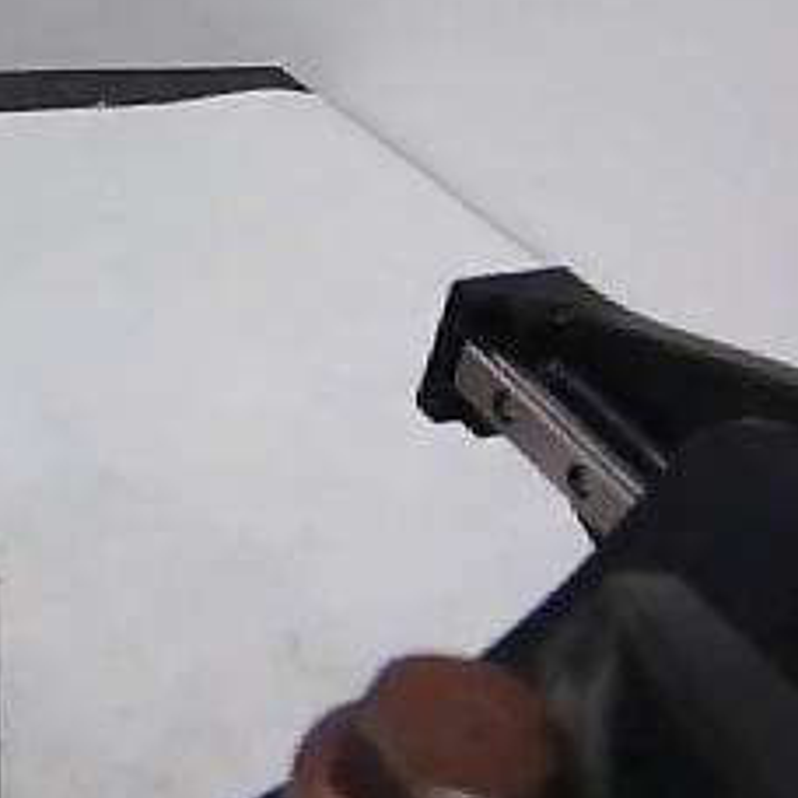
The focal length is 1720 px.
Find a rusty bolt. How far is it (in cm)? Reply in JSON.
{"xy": [449, 761], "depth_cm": 11.1}
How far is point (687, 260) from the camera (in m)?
0.776
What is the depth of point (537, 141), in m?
0.821
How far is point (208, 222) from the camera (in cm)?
71.8
